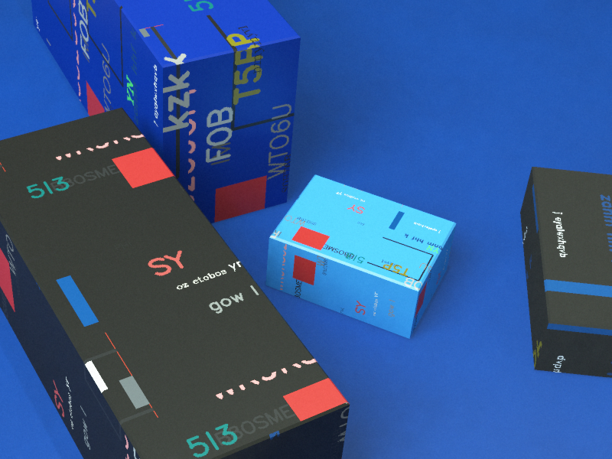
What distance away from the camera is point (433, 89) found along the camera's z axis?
0.624 meters

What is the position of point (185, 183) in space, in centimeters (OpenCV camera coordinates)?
(-5.1, -1.9, 51.1)

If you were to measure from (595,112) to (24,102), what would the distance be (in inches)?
11.28

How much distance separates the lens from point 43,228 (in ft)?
1.429

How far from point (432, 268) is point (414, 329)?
2.7 cm

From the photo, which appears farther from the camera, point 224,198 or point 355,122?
point 355,122

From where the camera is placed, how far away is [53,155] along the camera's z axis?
18.36 inches

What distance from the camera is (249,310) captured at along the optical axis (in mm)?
413

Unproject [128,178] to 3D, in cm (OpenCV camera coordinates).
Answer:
(-6.7, -1.9, 46.0)

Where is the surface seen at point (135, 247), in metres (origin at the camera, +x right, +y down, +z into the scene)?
(-0.061, 0.006, 0.432)

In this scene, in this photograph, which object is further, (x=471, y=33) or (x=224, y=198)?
(x=471, y=33)

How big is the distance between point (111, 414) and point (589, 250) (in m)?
0.218

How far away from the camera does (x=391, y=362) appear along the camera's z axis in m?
0.481

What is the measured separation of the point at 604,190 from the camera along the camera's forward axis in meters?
0.527

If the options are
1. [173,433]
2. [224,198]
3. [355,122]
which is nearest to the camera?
[173,433]

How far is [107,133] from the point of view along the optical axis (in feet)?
1.572

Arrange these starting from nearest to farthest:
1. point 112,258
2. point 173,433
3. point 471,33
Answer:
point 173,433 → point 112,258 → point 471,33

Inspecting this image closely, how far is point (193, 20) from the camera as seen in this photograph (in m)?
0.491

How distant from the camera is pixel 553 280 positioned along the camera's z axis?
48.2cm

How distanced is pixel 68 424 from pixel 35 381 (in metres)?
0.030

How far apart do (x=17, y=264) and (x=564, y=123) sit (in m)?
0.300

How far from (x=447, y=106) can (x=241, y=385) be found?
268 mm
